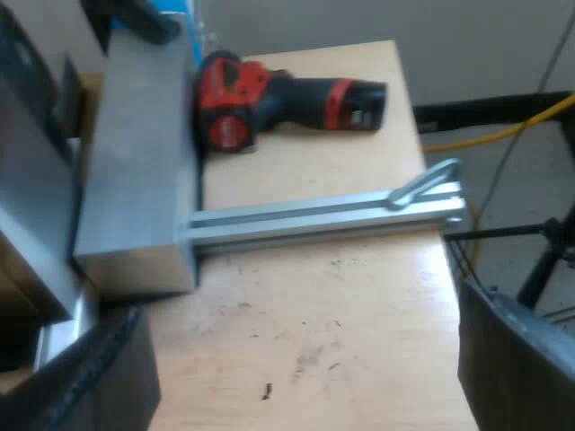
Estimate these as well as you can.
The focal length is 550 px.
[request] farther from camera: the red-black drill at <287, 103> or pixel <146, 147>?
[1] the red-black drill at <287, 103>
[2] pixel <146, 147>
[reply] 1
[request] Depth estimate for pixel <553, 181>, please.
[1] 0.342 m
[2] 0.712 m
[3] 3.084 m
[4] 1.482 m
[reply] 4
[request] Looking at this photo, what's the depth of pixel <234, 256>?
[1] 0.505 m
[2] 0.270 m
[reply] 1
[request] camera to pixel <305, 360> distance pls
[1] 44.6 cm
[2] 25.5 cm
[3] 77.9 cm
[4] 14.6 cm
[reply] 1
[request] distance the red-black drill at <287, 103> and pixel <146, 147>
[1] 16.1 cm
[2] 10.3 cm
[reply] 1
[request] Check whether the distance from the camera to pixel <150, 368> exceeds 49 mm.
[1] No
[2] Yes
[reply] 2
